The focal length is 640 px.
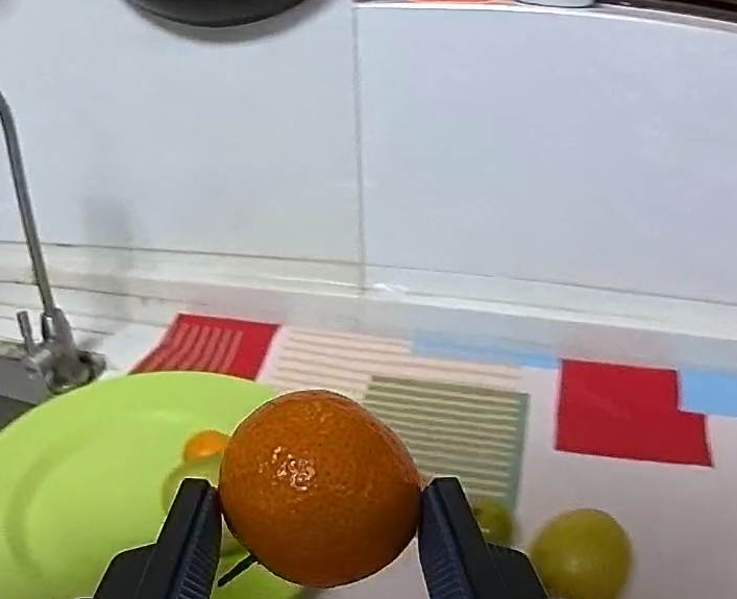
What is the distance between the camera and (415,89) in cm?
40.3

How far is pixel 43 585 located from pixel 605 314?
0.388m

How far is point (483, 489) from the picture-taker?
1.129ft

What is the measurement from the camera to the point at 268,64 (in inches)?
16.46

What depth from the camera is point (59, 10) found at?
17.00 inches

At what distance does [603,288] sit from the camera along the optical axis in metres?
0.431

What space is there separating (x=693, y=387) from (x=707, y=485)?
8.5cm

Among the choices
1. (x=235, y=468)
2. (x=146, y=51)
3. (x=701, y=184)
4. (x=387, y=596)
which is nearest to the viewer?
(x=235, y=468)

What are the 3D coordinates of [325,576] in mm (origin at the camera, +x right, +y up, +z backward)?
(-7, -51, -110)

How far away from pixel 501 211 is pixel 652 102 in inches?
5.00

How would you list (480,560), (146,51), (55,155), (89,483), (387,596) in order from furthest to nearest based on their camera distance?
(55,155), (146,51), (89,483), (387,596), (480,560)

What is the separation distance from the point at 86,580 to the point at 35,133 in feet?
1.271

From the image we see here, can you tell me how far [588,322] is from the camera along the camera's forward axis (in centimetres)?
42.9

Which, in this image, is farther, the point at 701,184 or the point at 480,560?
the point at 701,184

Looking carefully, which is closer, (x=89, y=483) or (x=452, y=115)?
(x=89, y=483)

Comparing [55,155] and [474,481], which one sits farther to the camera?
[55,155]

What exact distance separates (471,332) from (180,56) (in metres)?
0.289

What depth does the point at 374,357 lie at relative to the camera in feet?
1.479

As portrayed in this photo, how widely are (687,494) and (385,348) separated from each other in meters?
0.229

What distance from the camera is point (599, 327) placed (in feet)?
1.399

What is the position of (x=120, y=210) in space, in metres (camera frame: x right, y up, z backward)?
(-0.205, 0.075, -0.503)

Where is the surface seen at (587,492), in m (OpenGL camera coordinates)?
(0.125, -0.108, -0.338)

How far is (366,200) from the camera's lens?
1.468 ft
